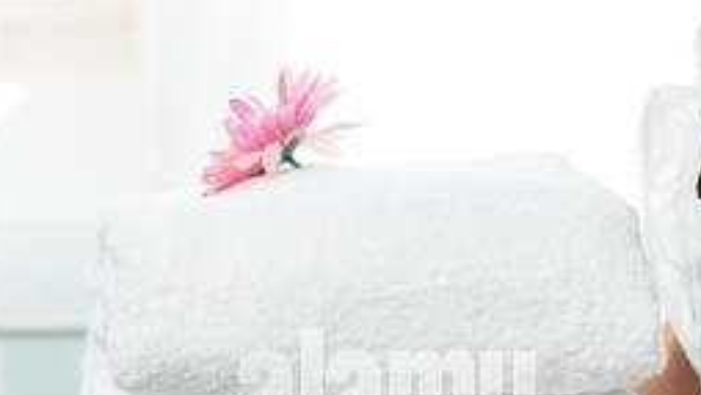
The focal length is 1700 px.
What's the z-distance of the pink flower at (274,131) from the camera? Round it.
around 38 inches
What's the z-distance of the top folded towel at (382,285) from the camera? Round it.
around 34 inches
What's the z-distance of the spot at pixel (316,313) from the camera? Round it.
around 34 inches
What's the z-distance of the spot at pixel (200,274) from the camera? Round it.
around 34 inches
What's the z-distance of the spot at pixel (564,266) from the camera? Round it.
around 35 inches
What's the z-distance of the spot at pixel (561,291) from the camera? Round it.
around 35 inches
